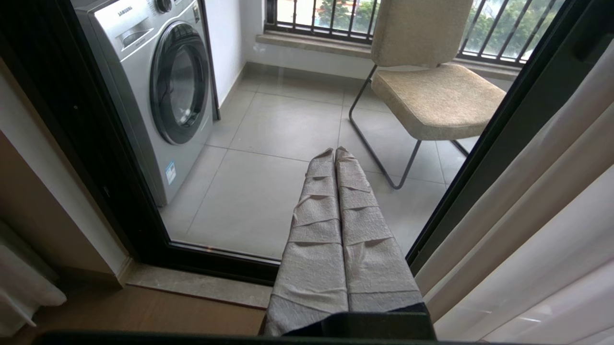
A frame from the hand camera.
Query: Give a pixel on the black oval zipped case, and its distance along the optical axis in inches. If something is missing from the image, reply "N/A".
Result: N/A
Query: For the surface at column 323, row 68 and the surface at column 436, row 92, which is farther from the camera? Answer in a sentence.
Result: Between the surface at column 323, row 68 and the surface at column 436, row 92, the one lying at greater depth is the surface at column 323, row 68.
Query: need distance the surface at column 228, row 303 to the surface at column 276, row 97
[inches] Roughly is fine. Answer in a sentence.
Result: The real-world distance between the surface at column 228, row 303 and the surface at column 276, row 97 is approximately 43 in.
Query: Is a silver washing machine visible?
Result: Yes.
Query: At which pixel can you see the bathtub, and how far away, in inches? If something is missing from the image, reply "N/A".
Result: N/A
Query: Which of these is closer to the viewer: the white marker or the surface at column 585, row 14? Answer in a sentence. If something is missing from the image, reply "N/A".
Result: N/A
